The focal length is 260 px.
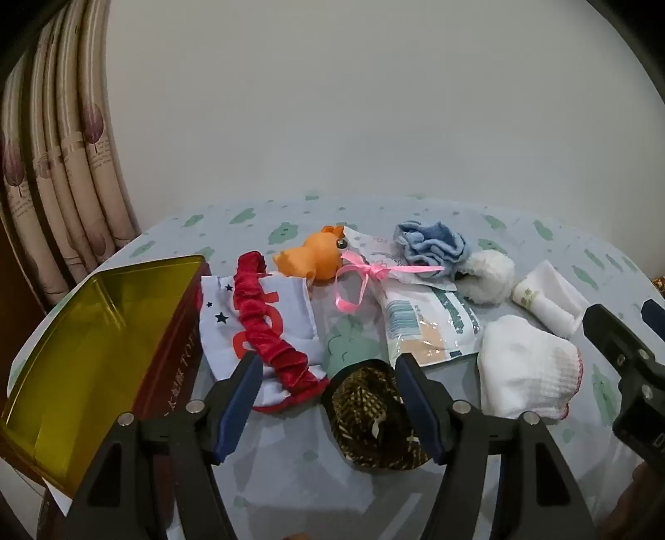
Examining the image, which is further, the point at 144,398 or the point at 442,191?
the point at 442,191

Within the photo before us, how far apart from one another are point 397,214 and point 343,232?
0.190m

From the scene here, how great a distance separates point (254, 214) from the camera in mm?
468

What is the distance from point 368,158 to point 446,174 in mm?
159

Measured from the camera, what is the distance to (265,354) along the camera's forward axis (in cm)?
15.4

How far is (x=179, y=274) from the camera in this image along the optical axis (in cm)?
24.5

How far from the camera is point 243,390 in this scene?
8.5 centimetres

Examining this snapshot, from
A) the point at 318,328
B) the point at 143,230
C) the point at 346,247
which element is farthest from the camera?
the point at 143,230

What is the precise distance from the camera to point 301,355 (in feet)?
0.514

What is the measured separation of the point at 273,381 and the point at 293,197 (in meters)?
0.462

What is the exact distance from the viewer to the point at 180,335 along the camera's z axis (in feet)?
0.532

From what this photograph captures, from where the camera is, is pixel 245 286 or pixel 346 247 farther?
pixel 346 247

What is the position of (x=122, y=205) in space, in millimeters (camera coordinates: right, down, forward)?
(-670, -255, 602)

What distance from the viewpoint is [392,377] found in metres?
0.146

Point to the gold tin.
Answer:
(83, 345)

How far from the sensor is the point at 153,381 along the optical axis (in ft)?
0.395

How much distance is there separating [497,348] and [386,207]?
13.85 inches

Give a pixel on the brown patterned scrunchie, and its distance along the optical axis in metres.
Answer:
(374, 420), 0.125 metres

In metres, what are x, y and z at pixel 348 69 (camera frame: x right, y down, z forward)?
(0.036, -0.394, 0.348)
